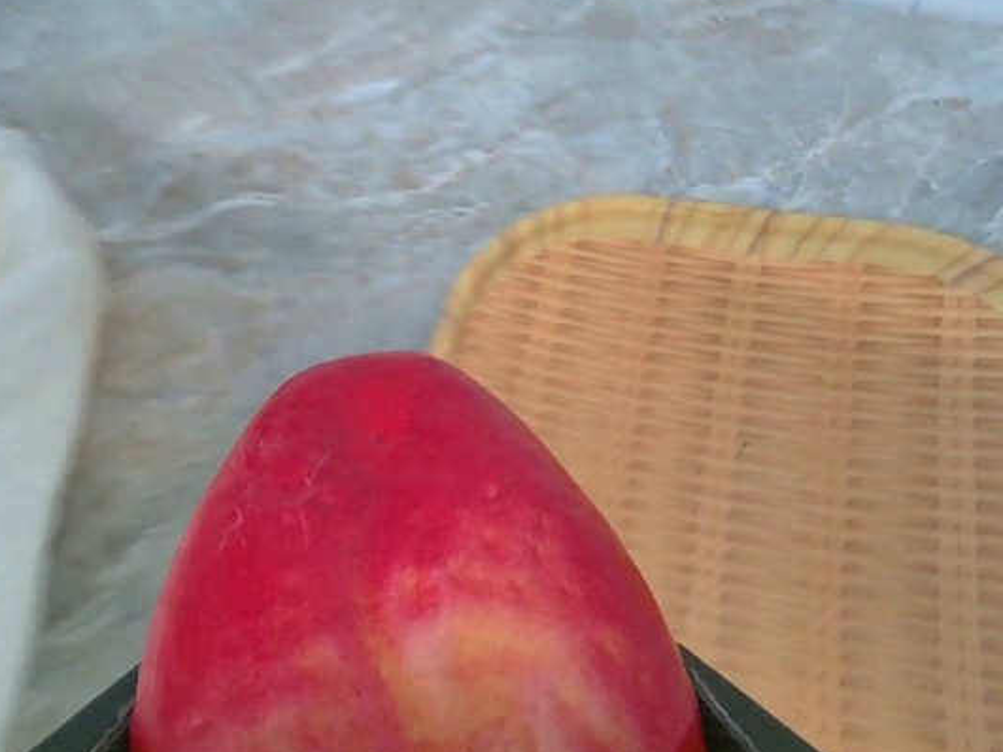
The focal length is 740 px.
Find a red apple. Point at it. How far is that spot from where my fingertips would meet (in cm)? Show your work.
Where the fingertips would meet: at (421, 685), depth ≈ 9.5 cm
Red apple: at (408, 584), depth ≈ 6.8 cm
Forward = object depth - fingertip depth = 6.8 - 9.5 = -2.7 cm
Right of the fingertips ≈ -0.2 cm
Down from the fingertips ≈ -1.9 cm
Distance = √(forward² + right² + down²) = √((-2.7)² + (-0.2)² + (-1.9)²) = 3.3 cm
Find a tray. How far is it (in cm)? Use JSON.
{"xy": [815, 433], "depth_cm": 23.2}
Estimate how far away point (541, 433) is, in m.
0.24
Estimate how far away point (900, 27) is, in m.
0.31
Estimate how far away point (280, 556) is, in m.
0.07
